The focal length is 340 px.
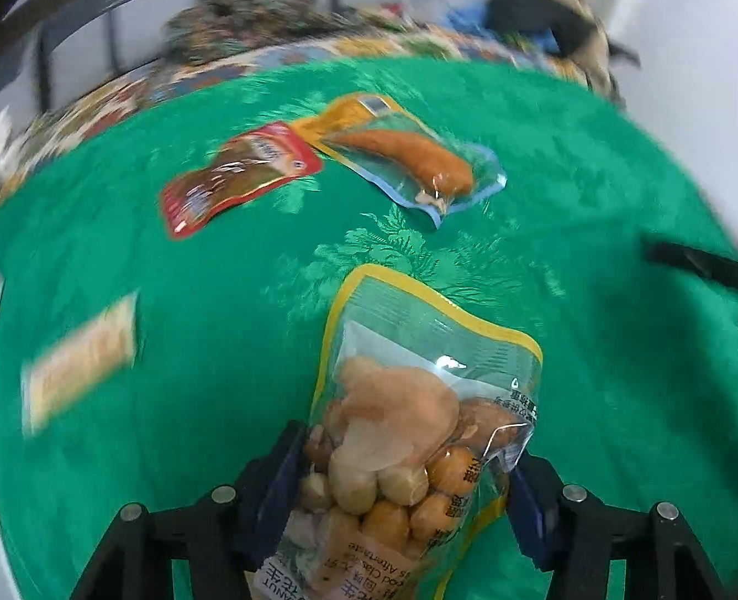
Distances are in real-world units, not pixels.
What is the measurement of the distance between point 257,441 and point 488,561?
11.7cm

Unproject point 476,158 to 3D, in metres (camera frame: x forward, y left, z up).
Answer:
(0.250, -0.084, 0.116)

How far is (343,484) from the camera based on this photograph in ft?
0.264

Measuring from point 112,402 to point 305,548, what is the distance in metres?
0.134

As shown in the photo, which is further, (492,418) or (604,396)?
(604,396)

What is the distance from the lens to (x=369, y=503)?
0.079 meters

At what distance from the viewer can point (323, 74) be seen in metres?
0.341

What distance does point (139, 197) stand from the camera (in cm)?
22.2

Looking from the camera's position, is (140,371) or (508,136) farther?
(508,136)

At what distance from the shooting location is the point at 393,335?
0.097m

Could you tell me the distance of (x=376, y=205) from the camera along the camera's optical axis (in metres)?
0.215

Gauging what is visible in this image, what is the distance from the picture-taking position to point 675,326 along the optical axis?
18.1 centimetres

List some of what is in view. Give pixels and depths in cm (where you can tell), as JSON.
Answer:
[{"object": "orange sausage", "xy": [410, 161], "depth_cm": 22.4}, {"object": "blurred pale wrapper", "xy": [81, 360]}, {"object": "red packet", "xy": [238, 177], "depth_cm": 21.7}, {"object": "clear yellow-edged snack pouch", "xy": [421, 434]}]

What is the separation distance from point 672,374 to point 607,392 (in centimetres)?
7.3

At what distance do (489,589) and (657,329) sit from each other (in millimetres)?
204

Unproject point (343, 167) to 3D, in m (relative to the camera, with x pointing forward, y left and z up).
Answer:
(0.236, 0.019, 0.097)

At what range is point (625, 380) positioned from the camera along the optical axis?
6.17 inches

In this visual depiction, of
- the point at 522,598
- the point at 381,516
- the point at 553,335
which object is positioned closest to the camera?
the point at 381,516
